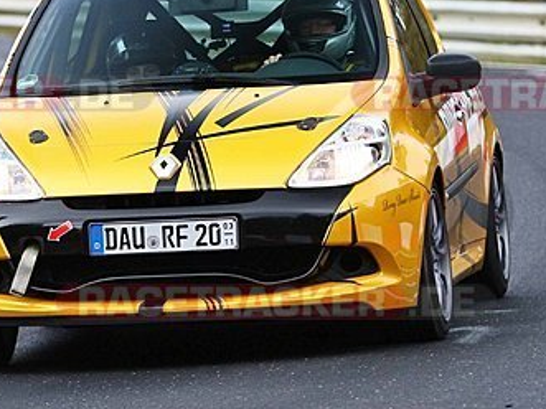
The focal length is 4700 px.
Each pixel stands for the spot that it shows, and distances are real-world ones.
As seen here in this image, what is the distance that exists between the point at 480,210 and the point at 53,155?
3.37 meters

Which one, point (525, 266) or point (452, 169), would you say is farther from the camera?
point (525, 266)

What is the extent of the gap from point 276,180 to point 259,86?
1.50 m

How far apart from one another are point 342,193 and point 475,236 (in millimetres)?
3178

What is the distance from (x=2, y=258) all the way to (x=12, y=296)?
0.48 ft

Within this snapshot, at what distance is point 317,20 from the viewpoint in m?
19.3

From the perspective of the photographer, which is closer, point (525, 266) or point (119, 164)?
point (119, 164)

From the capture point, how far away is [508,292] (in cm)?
2109

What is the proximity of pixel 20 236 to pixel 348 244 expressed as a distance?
48.3 inches

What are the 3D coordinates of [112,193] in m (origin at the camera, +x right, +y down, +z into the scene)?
(-0.58, -0.04, 16.97)

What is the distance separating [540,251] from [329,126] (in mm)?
6122

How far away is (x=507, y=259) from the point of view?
841 inches

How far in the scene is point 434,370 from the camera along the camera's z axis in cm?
1639

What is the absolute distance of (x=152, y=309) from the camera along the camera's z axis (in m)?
16.9

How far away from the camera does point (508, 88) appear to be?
40431mm

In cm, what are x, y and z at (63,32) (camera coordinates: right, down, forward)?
(-88, -72, 1972)

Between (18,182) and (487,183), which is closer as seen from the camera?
(18,182)

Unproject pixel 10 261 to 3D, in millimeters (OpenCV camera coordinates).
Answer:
(-958, 208, 17191)

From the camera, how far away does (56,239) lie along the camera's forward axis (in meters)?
17.0

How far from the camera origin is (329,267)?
17.0 m

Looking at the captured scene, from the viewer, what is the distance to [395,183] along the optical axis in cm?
1725
